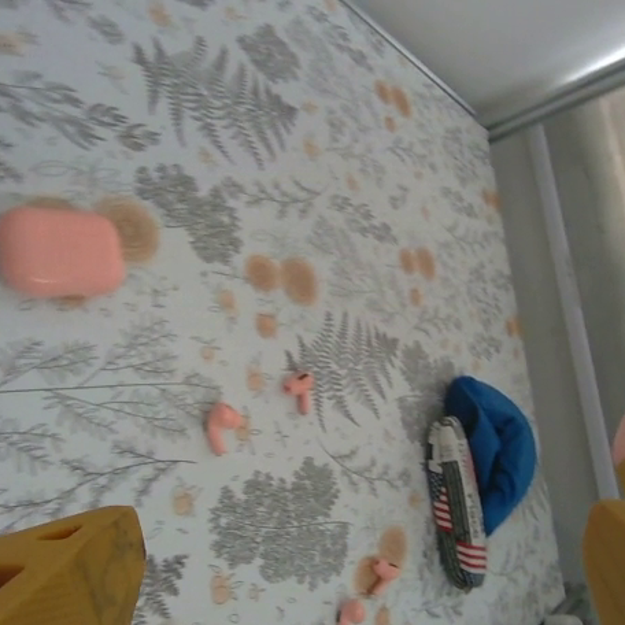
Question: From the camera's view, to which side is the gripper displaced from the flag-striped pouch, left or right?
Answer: Left.

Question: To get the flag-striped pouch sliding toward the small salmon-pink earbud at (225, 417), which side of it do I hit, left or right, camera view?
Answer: Right.

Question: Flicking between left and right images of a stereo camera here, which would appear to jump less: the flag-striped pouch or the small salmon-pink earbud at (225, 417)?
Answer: The flag-striped pouch.

